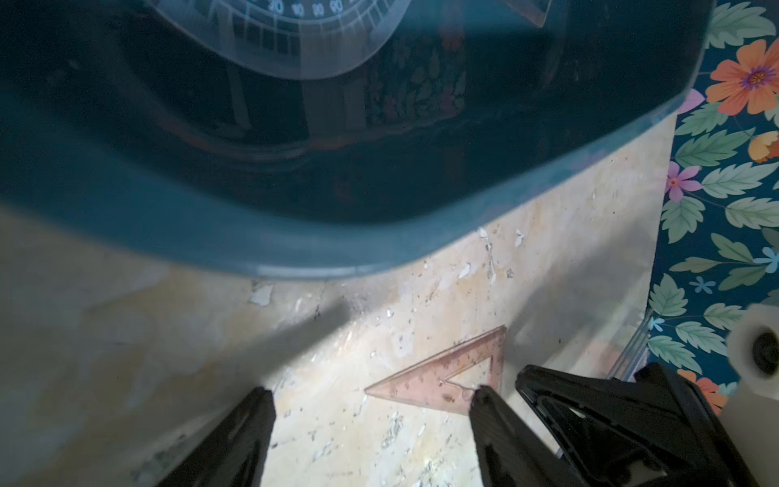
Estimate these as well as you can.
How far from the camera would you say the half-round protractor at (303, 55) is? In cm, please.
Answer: 8.3 cm
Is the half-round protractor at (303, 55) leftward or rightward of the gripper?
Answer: left
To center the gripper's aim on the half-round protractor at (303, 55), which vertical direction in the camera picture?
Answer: up
